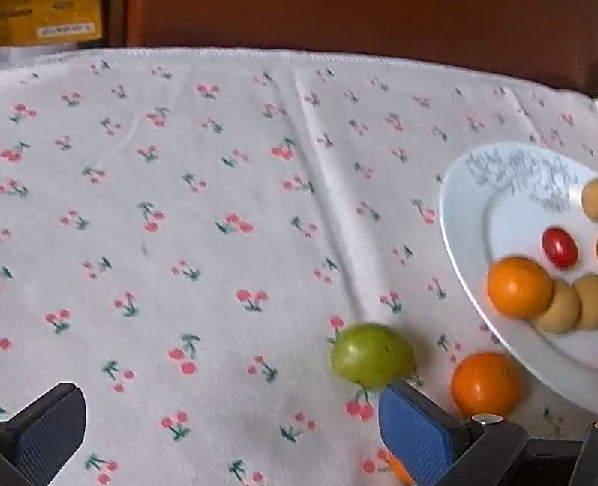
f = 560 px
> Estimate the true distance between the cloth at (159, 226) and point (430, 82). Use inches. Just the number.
9.7
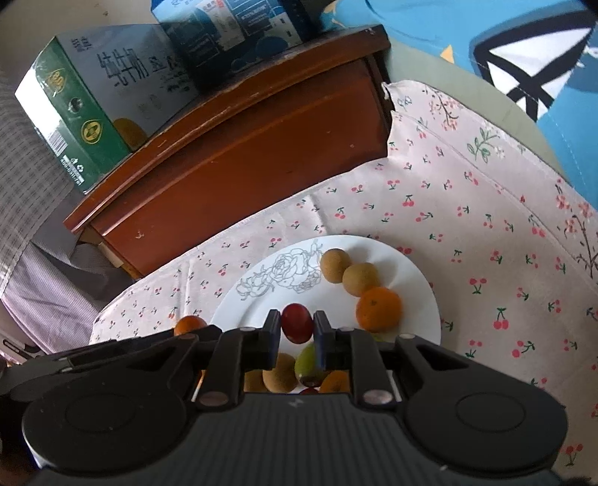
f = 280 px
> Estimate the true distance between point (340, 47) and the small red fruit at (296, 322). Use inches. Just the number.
10.5
